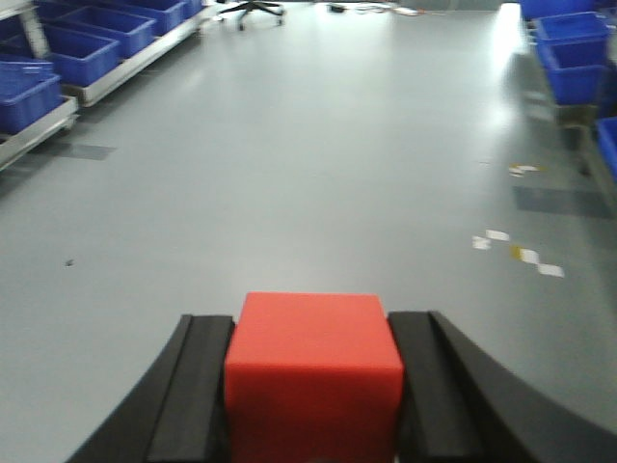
measured depth of the steel rack at (60, 108) ... 2.43 m
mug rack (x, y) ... not visible
